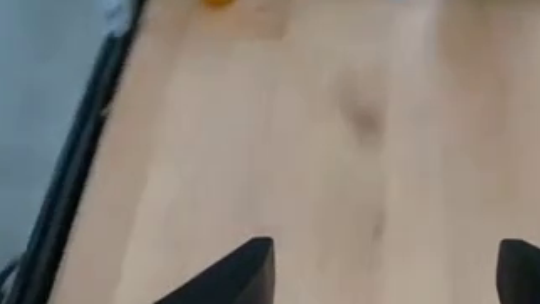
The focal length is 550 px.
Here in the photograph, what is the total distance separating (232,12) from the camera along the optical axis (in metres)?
0.534

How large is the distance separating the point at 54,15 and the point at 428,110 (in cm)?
153.2

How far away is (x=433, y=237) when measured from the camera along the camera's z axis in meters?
0.386

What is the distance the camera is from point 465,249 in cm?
37.8

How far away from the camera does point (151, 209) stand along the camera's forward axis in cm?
43.1

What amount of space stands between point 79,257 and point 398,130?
0.266m

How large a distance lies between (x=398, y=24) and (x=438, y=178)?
0.167 metres

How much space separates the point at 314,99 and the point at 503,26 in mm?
194

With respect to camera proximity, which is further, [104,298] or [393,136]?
[393,136]

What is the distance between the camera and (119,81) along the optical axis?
505 mm

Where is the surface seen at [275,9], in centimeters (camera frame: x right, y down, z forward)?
(0.8, -13.7, 53.0)

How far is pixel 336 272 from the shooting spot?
0.382m

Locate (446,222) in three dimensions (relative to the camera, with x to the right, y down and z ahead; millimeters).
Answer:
(133, 53, 391)

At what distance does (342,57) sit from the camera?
488mm

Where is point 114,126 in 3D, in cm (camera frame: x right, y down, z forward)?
(-12.9, -2.1, 47.9)

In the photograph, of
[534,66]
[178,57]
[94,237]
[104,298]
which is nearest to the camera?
[104,298]

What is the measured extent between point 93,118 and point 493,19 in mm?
372

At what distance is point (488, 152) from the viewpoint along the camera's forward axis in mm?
418

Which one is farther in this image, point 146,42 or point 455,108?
point 146,42

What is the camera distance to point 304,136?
1.472 feet

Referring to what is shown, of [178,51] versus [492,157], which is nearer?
[492,157]

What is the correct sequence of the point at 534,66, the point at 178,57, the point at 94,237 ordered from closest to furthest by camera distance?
the point at 94,237
the point at 534,66
the point at 178,57

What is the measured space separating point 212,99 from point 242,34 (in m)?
0.078
